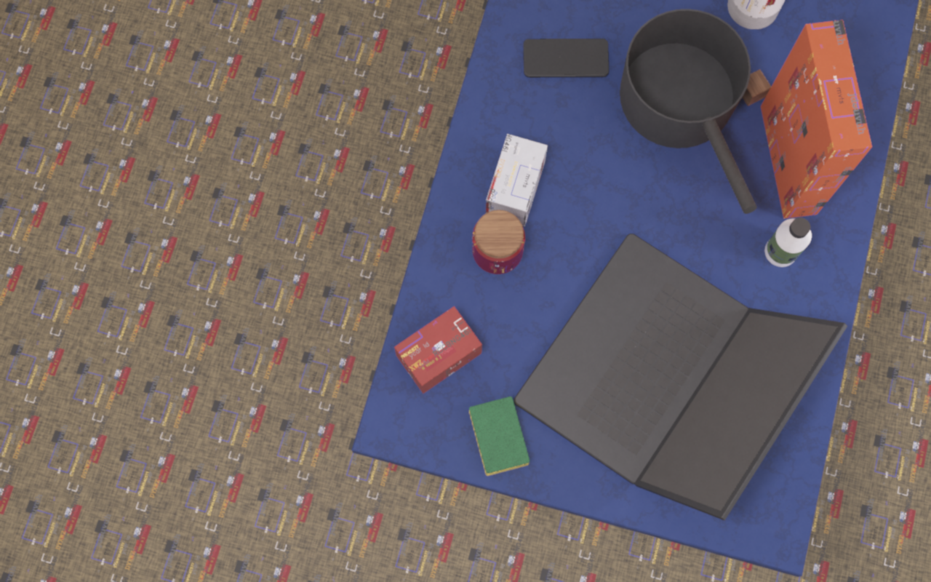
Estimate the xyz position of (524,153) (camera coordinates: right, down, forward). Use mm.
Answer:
(95, -220, 2045)

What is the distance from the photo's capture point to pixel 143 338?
2719 millimetres

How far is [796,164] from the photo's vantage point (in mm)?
1993

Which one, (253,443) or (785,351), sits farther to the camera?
(253,443)

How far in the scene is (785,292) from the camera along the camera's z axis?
6.766 feet

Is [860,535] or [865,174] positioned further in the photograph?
[860,535]

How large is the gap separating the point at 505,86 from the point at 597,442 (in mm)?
625

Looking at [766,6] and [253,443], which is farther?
[253,443]

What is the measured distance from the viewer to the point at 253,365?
8.870ft

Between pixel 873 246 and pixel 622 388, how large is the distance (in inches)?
40.63

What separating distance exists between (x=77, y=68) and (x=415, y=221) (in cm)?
85.4

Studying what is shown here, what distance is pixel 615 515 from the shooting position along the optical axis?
1966mm

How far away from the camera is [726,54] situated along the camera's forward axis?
2126 millimetres

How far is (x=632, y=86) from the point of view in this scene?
6.674 feet

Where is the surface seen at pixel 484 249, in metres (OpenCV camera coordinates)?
(0.029, -0.064, 1.981)

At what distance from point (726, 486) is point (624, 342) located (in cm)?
31.4

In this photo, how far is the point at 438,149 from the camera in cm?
283.6
